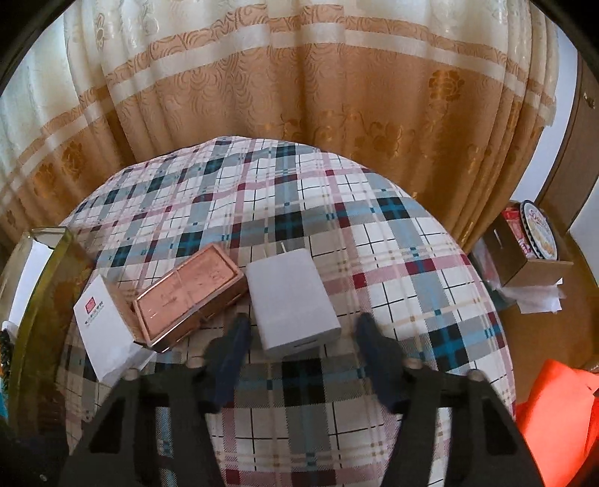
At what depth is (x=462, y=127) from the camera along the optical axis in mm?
327

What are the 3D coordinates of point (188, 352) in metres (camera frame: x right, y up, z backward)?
(-0.068, -0.056, -0.118)

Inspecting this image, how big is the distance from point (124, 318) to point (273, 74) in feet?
0.991

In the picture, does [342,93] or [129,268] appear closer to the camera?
[129,268]

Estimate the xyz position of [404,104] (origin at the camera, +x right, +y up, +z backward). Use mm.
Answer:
(187, 280, -321)

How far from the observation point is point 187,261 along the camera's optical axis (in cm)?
13.8

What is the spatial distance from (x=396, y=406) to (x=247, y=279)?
3.76 inches

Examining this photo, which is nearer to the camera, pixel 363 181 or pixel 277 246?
pixel 277 246

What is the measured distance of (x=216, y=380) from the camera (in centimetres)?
6.6

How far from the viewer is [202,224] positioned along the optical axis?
179 mm

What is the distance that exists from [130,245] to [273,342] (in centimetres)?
17.6

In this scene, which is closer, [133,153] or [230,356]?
[230,356]

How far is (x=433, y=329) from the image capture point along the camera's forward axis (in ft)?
0.354

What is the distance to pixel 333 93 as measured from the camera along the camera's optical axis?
0.271 meters

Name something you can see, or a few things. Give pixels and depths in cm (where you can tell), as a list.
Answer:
- white charger [290,300]: 11.3 cm
- tin [540,231]

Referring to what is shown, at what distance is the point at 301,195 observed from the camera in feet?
0.598

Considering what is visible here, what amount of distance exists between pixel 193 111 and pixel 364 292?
1.097 feet

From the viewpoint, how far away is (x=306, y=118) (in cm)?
32.2
